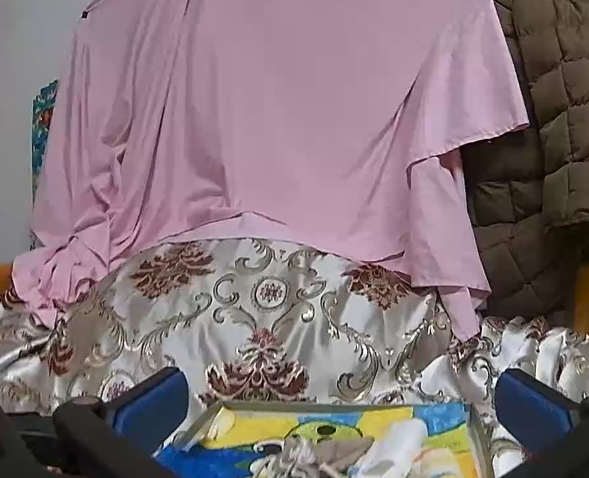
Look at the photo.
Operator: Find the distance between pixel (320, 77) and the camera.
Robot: The estimated depth of pixel (320, 77) from the camera is 1.146 m.
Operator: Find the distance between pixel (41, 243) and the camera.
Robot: The estimated depth of pixel (41, 243) from the camera is 1.180 m.
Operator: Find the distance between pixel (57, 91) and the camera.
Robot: The estimated depth of pixel (57, 91) from the camera is 1.210 m.
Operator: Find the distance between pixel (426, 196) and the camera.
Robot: The estimated depth of pixel (426, 196) from the camera is 0.836 m.
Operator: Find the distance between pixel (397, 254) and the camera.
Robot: The estimated depth of pixel (397, 254) from the camera is 1.051 m.
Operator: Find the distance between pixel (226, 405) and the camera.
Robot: The estimated depth of pixel (226, 405) from the camera is 0.644 m.
